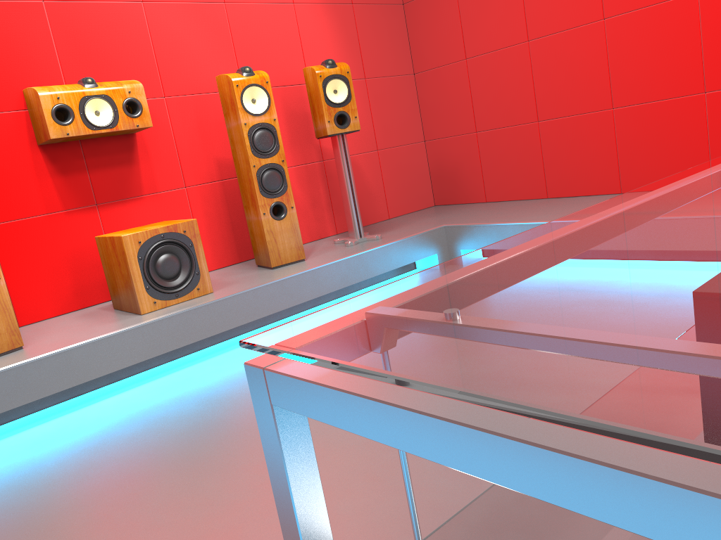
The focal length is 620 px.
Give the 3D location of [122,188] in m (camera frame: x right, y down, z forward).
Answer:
(-1.25, -0.43, 3.29)

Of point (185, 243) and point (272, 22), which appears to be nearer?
point (185, 243)

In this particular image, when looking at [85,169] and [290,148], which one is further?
[290,148]

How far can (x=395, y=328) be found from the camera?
368 millimetres

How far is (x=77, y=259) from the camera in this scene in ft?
10.3

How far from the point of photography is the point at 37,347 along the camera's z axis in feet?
8.19

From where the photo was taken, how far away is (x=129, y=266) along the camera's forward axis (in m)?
2.71

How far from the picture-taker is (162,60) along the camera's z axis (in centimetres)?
341

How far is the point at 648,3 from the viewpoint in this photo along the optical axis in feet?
10.9

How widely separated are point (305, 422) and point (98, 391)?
8.14 ft

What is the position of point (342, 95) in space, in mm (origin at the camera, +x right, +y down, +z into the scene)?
(-102, -989, 3531)

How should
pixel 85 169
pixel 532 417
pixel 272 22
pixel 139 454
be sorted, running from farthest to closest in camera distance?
1. pixel 272 22
2. pixel 85 169
3. pixel 139 454
4. pixel 532 417

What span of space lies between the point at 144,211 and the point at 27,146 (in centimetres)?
64

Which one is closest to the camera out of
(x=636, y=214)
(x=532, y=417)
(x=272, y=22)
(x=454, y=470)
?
(x=532, y=417)

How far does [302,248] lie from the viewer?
3.39 metres

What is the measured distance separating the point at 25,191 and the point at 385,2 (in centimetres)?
277

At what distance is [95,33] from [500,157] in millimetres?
2599

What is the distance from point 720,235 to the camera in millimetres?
447

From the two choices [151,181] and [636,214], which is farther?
[151,181]

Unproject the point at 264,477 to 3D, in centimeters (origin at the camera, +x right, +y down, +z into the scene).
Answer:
(-25, 55, 164)

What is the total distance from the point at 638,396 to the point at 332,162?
405 centimetres

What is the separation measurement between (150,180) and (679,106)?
2.88m

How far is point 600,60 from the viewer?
3608mm
